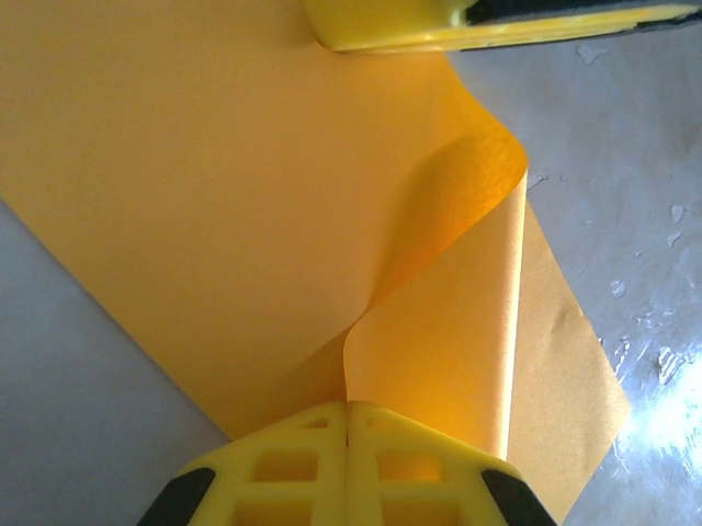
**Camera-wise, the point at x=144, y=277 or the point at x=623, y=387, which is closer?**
the point at x=144, y=277

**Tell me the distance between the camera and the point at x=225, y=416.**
about 85 mm

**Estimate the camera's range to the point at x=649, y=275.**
about 155 mm

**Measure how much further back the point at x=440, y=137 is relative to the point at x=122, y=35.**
about 33 mm

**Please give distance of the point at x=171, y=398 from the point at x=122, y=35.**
about 67 mm

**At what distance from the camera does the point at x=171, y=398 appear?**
about 81 mm

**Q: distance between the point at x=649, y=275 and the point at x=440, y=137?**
about 104 mm

